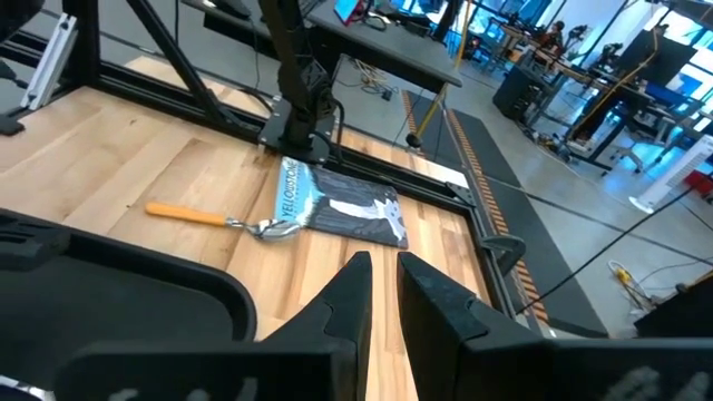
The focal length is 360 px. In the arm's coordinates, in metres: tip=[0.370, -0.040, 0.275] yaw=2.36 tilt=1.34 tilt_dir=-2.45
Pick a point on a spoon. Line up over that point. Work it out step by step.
Spoon: at (271, 230)
Where the gripper would land: below the picture
Offset right in the picture ≈ -0.027 m
Offset up in the picture ≈ 0.301 m
Picture right, in the arm's axes = (cos(yaw), sin(yaw)) = (cos(2.36), sin(2.36)) = (-0.710, 0.704)
Picture up, in the arm's axes = (-sin(yaw), cos(yaw)) = (-0.704, -0.710)
Move = offset right × picture right + offset up × picture up = -0.027 × (-0.710, 0.704) + 0.301 × (-0.704, -0.710) = (-0.193, -0.233) m
Target = tip + move = (0.370, -0.040) + (-0.193, -0.233) = (0.177, -0.273) m
Distance to move = √((-0.193)² + (-0.233)²) = 0.303 m
Lined up before the move (within 0.02 m)? 0.303 ≥ 0.02, so no
